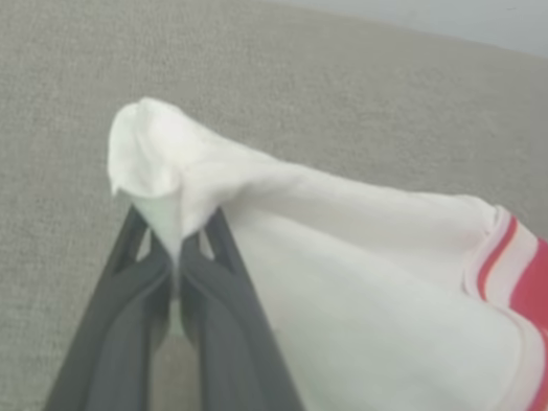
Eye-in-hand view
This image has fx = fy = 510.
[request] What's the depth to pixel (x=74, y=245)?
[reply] 18.5 cm
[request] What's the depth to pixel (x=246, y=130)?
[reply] 25.7 cm
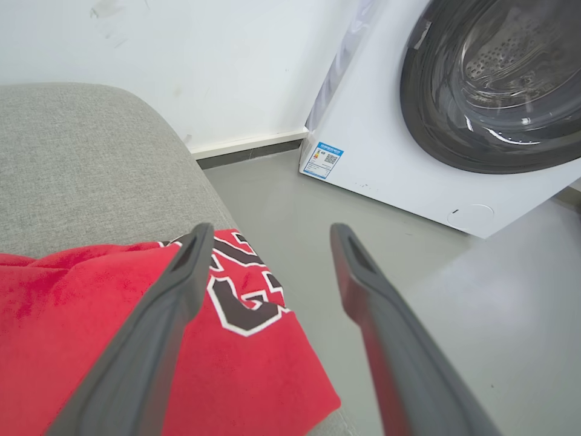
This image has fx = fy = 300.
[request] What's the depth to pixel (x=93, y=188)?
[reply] 21.9 cm
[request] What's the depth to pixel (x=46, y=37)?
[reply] 35.5 cm
